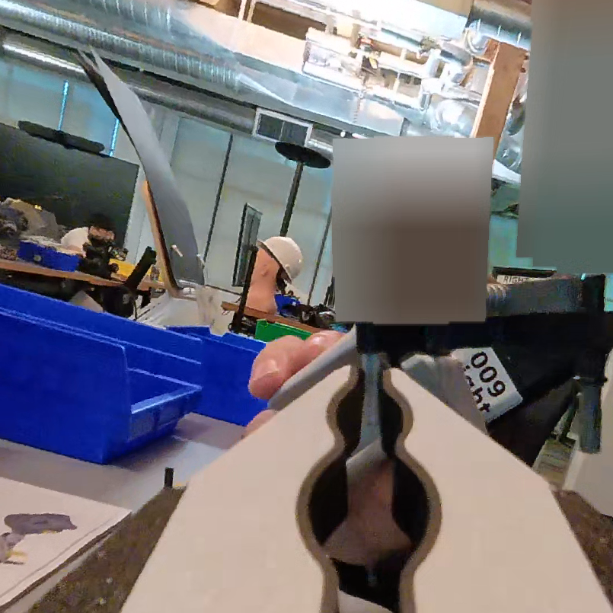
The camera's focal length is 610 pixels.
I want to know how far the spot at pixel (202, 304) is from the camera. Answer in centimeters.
140.4 cm
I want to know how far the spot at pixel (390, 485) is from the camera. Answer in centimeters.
19.7 cm
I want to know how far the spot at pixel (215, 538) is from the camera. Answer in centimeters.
8.4 cm
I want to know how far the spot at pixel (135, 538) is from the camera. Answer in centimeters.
8.5 cm
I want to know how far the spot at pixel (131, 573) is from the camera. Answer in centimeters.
7.9 cm
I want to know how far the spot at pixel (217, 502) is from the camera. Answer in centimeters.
9.2 cm
